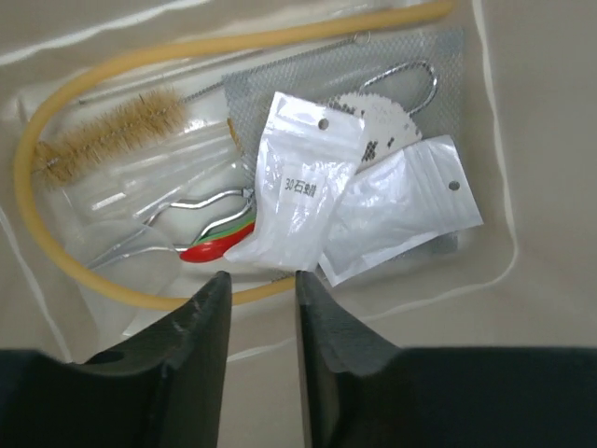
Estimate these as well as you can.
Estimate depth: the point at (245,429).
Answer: 6.7 inches
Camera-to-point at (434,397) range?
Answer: 1.3 inches
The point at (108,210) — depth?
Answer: 9.4 inches
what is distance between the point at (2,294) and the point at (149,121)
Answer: 4.5 inches
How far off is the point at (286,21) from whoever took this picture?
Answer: 8.6 inches
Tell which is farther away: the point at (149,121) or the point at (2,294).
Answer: The point at (149,121)
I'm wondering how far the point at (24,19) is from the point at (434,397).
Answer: 8.6 inches
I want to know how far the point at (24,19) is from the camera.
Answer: 6.8 inches
